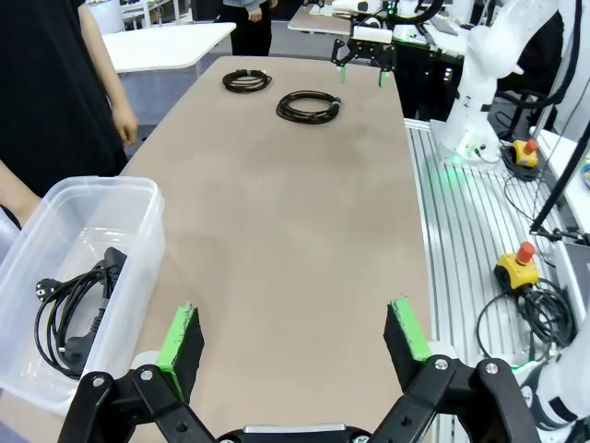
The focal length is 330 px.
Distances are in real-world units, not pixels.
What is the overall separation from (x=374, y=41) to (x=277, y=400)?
0.653m

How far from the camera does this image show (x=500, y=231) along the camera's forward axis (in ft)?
2.462

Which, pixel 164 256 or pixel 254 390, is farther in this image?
pixel 164 256

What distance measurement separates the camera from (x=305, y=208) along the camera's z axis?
57.4 cm

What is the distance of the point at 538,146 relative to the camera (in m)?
0.954

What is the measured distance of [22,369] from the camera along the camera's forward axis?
32.8cm

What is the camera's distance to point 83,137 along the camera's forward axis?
0.623 metres

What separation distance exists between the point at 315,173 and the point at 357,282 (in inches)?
9.68

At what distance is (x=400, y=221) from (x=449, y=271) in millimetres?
215

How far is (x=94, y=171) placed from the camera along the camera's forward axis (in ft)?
2.236

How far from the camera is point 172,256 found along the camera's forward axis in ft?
1.631

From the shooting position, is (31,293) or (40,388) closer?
(40,388)

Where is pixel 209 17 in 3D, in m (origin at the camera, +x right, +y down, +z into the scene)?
(-1.024, -2.528, 3.421)

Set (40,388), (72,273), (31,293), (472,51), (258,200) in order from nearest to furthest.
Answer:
(40,388)
(31,293)
(72,273)
(258,200)
(472,51)

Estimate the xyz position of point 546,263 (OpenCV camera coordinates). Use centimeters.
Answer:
(64.5, 9.4, 68.2)

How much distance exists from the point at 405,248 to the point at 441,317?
0.195m

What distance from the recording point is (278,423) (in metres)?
0.344

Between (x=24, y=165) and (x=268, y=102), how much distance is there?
60.1 cm

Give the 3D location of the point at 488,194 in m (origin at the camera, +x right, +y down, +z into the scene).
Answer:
(0.550, -0.092, 0.838)

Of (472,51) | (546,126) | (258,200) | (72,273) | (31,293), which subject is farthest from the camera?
(546,126)

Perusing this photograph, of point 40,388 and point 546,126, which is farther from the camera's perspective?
point 546,126

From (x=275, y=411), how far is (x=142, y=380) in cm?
31.4

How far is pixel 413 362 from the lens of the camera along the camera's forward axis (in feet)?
0.335
